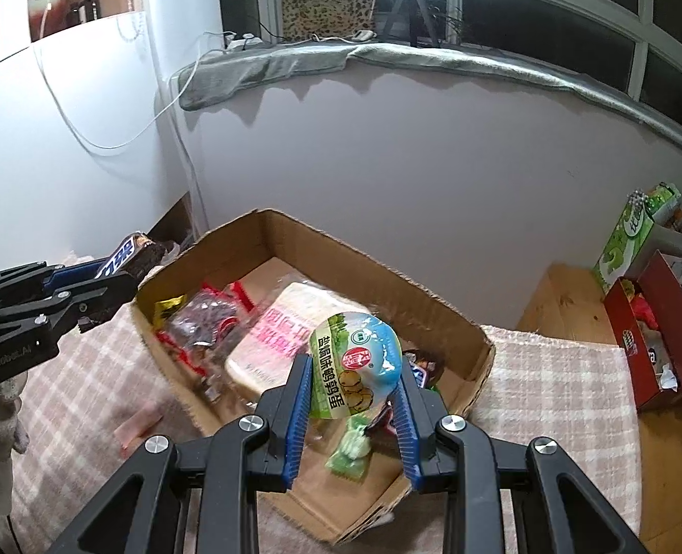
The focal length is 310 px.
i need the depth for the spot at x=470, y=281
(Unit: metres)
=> Roughly 0.775 meters.
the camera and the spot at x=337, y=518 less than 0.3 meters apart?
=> Yes.
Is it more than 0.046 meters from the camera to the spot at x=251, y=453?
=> Yes.
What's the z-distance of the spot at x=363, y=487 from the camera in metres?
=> Roughly 0.178 meters.
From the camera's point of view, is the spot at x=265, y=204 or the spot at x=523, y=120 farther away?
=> The spot at x=265, y=204.
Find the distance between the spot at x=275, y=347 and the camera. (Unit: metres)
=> Roughly 0.221 meters.
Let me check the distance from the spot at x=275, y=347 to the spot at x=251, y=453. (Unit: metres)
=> Roughly 0.154 meters.
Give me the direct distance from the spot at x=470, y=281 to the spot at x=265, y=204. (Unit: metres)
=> Roughly 0.561 meters.
